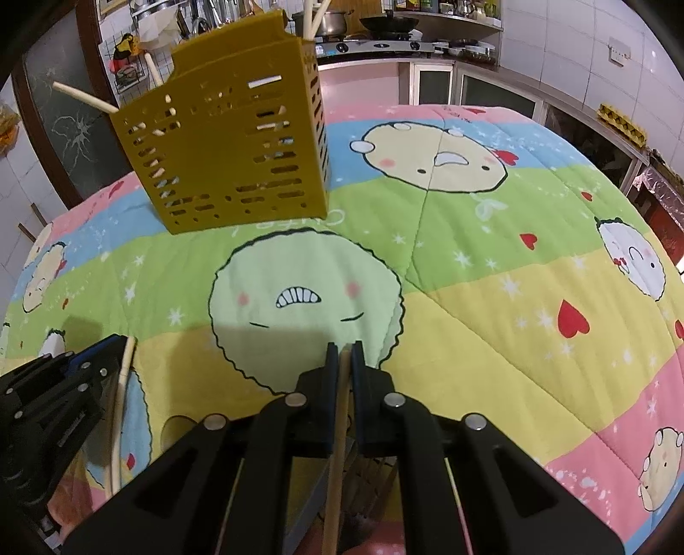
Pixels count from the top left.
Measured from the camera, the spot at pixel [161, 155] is 6 in away.
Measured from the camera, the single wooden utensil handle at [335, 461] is 4 in away.
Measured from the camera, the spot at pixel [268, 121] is 5 in away.
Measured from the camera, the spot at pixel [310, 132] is 6 in away.
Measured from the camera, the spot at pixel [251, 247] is 7 in away.
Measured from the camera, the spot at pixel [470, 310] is 5 in away.
